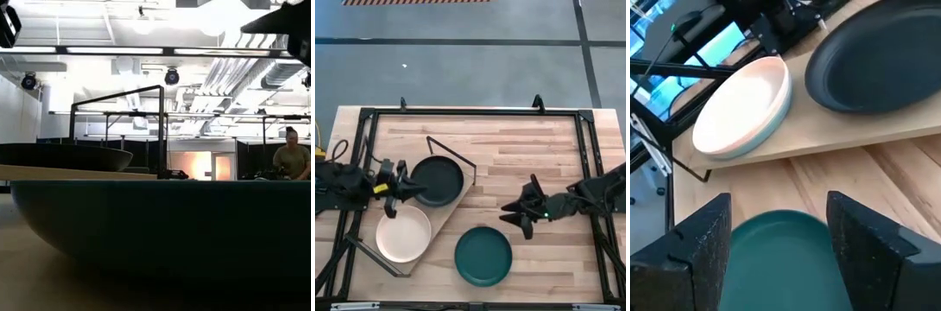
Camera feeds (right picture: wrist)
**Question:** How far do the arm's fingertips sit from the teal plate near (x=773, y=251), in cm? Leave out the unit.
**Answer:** 24.3

